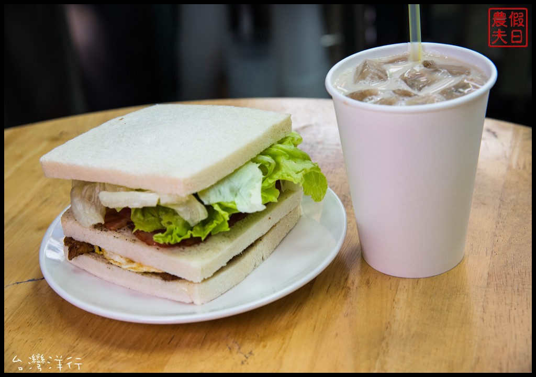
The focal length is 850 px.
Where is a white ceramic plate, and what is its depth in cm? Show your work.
Location: (236, 300)
Edge pixels: (58, 294), (339, 248)
Span in the image = sqrt((339 - 58)^2 + (294 - 248)^2) = 285 px
Physical span: about 15.3 cm
Distance = focal length * physical span / span in the image = 850 * 15.3 / 285 = 45.6 cm
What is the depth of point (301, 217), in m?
0.509
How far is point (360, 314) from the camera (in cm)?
43.0
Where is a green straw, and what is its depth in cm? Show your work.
Location: (415, 32)
Edge pixels: (414, 3), (415, 61)
Span in the image = sqrt((415 - 414)^2 + (61 - 3)^2) = 58 px
Physical span: about 3.0 cm
Distance = focal length * physical span / span in the image = 850 * 3.0 / 58 = 44.0 cm
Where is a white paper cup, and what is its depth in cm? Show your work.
Location: (412, 169)
Edge pixels: (407, 43), (410, 276)
Span in the image = sqrt((410 - 407)^2 + (276 - 43)^2) = 233 px
Physical span: about 11.8 cm
Distance = focal length * physical span / span in the image = 850 * 11.8 / 233 = 43.0 cm
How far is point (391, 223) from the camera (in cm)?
44.2
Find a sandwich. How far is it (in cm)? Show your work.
Location: (183, 196)
Edge pixels: (61, 218), (322, 175)
Span in the image = sqrt((322 - 61)^2 + (218 - 175)^2) = 265 px
Physical span: about 14.5 cm
Distance = focal length * physical span / span in the image = 850 * 14.5 / 265 = 46.5 cm
